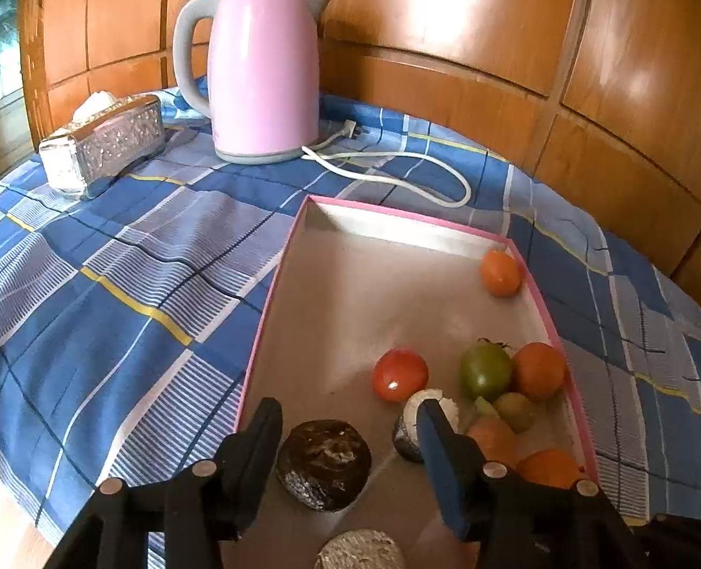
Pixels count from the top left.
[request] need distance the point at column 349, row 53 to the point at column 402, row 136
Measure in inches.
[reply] 6.7 in.
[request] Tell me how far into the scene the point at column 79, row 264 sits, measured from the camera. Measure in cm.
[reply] 22.3 cm.
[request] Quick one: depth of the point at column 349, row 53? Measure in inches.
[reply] 17.1 in.
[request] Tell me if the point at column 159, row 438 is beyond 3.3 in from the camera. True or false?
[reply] True.
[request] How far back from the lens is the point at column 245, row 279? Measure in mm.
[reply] 227 mm.
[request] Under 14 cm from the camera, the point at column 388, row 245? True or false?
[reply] False.
